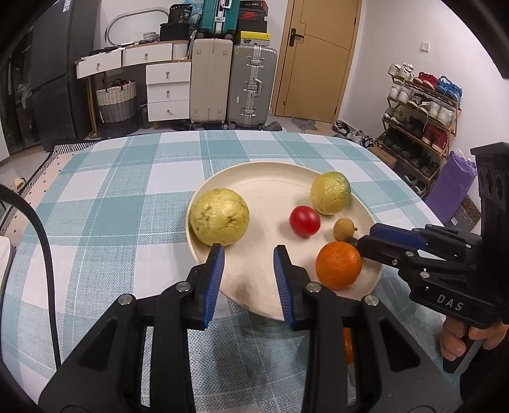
i wonder if the tomato at pixel (x=304, y=220) is wider than 1.7 cm
A. Yes
B. No
Answer: A
Report the depth value at the plate at pixel (x=267, y=191).
A. 27.7 cm
B. 71.7 cm
C. 115.2 cm
D. 44.6 cm
Answer: A
Please tell me the depth of the tomato at pixel (x=304, y=220) as seen from the camera.
A. 21.1 cm
B. 44.6 cm
C. 94.3 cm
D. 10.0 cm
Answer: A
Find the distance between the table at pixel (x=111, y=206) and the camera.
A. 22.5 cm
B. 45.5 cm
Answer: A
